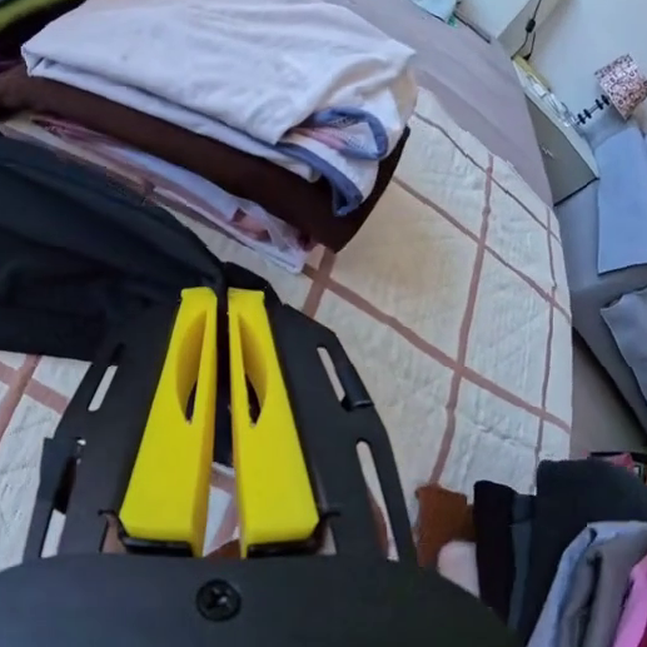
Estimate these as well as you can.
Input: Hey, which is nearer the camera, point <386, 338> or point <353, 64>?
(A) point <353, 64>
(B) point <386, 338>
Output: A
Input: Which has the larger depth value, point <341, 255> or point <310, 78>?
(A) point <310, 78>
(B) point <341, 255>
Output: B
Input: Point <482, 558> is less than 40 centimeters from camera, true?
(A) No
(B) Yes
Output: B
